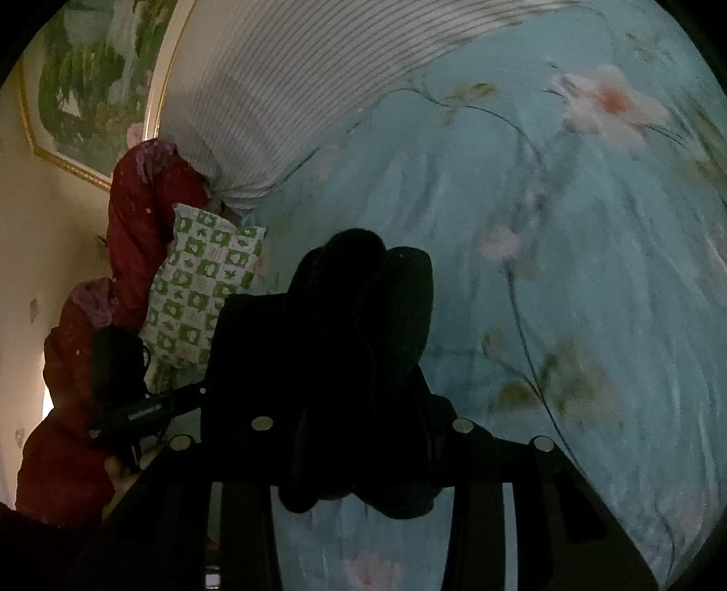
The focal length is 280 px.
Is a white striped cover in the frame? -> Yes.
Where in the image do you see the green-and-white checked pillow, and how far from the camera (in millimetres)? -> <204, 282>, 496 mm
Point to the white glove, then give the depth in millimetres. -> Not found.
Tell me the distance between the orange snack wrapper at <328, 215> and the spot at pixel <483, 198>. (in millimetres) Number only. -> Not visible.
